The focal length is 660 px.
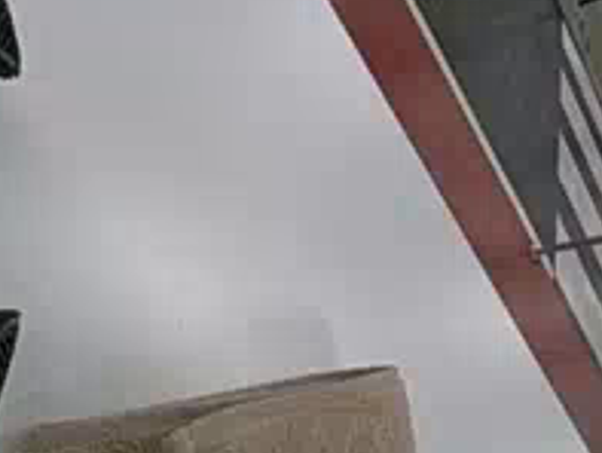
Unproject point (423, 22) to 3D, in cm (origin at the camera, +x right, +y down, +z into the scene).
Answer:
(56.3, -94.4, 306.0)

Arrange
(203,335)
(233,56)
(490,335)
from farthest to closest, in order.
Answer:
(490,335) → (233,56) → (203,335)

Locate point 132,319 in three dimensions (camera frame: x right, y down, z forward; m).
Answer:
(-0.072, 0.039, 0.280)

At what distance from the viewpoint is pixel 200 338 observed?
1.014ft

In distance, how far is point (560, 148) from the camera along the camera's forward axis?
4.652 m

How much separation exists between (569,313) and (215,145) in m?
3.871

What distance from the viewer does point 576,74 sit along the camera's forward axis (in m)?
5.809

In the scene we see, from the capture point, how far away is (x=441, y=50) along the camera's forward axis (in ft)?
10.405

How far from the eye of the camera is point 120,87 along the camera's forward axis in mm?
302

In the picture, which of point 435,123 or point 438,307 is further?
point 435,123

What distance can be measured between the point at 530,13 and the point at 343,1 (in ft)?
10.239

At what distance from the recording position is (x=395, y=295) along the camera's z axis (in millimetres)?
470

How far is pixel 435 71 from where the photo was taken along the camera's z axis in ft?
9.943

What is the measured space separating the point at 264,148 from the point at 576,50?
21.312ft

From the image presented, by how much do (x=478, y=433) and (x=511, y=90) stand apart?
12.468ft

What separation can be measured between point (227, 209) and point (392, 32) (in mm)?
2540

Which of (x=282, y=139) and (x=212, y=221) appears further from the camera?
(x=282, y=139)

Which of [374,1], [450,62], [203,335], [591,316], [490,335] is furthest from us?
[591,316]

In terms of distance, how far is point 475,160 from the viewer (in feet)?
10.382

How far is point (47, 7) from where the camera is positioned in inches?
10.85

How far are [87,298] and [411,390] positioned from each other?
26.3cm

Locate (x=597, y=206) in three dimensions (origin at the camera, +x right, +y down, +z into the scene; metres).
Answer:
(2.233, -0.158, 5.135)

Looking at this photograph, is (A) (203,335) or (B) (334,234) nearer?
(A) (203,335)
